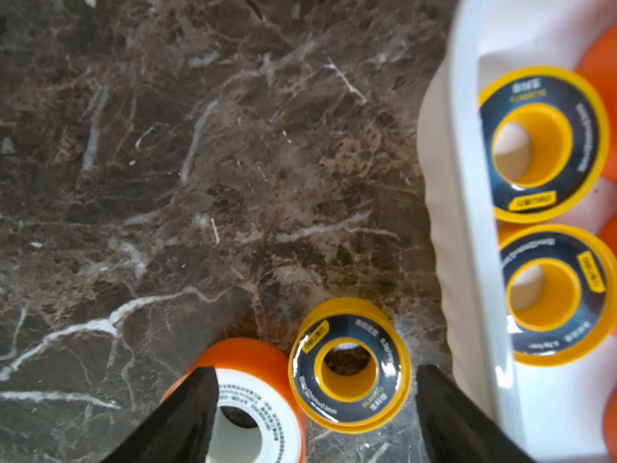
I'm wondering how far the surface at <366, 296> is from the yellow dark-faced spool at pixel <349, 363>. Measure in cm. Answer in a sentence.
A string stretched from the yellow dark-faced spool at pixel <349, 363> to the surface at <366, 296> would measure 3.5 cm.
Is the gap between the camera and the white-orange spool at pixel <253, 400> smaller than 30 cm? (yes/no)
Yes
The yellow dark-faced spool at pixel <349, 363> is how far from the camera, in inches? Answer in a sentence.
The yellow dark-faced spool at pixel <349, 363> has a depth from the camera of 5.4 in.
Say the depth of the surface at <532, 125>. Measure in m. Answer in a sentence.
The camera sees the surface at <532, 125> at a depth of 0.102 m.
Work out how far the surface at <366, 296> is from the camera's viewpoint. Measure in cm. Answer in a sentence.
The range from the camera to the surface at <366, 296> is 13.2 cm.
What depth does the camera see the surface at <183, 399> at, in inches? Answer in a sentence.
The camera sees the surface at <183, 399> at a depth of 3.0 in.
